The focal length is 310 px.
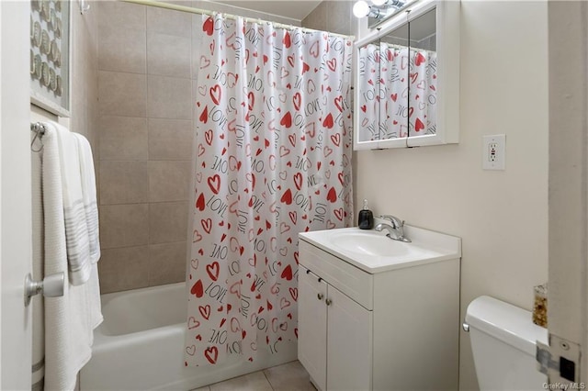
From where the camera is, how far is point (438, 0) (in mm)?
1363

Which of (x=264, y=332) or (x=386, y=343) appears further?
(x=264, y=332)

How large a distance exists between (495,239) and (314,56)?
143 centimetres

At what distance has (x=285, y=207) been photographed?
194 centimetres

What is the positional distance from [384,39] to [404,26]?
165 millimetres

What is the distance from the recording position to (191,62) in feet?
7.93

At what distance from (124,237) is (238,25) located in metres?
1.66

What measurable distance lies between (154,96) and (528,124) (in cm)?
229

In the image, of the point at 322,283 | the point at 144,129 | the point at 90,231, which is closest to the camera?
the point at 90,231

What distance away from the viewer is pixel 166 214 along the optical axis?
241cm

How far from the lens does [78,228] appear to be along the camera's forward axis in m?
0.95

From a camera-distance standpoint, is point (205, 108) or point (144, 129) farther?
point (144, 129)

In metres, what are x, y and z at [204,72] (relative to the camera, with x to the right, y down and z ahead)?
(-0.49, -0.67, 1.70)

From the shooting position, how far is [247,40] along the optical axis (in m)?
1.79

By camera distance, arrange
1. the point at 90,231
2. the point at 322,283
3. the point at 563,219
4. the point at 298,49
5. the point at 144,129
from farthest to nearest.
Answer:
the point at 144,129, the point at 298,49, the point at 322,283, the point at 90,231, the point at 563,219

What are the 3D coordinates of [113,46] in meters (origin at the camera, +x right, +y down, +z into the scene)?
(-1.27, -1.05, 2.18)

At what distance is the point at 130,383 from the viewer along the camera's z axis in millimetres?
1661

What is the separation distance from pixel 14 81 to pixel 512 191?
1.48 meters

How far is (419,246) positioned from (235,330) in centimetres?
116

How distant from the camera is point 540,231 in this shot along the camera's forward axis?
1.10 metres

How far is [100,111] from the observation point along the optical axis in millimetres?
2184

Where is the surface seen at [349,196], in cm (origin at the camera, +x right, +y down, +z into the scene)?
(38, 1, 211)

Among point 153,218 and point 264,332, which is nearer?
point 264,332
